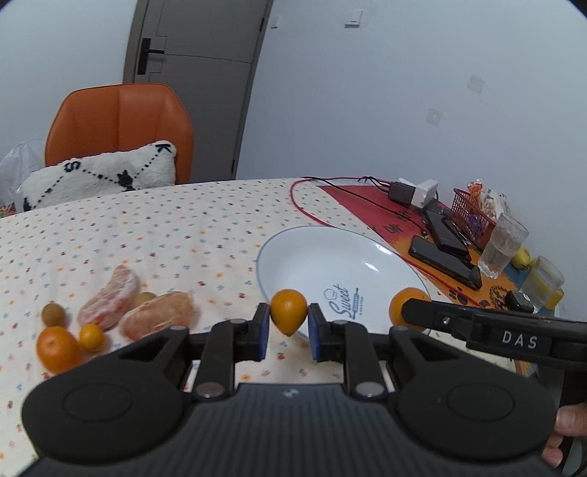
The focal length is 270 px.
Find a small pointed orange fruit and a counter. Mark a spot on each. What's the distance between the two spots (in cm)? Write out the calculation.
Small pointed orange fruit: pixel (289, 311), depth ~ 14.6 cm
Counter: pixel (165, 228), depth ~ 35.1 cm
Offset in the image plane ~ 18.2 cm
Depth offset = 35.1 - 14.6 = 20.5 cm
Total distance = sqrt(offset in the image plane**2 + depth offset**2) = sqrt(18.2**2 + 20.5**2) = 27.4 cm
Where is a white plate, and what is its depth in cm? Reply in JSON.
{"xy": [330, 257], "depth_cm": 35.7}
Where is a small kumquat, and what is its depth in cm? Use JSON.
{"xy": [92, 336], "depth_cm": 17.5}
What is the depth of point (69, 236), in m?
0.28
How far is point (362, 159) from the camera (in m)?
1.07
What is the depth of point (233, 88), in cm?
162.5
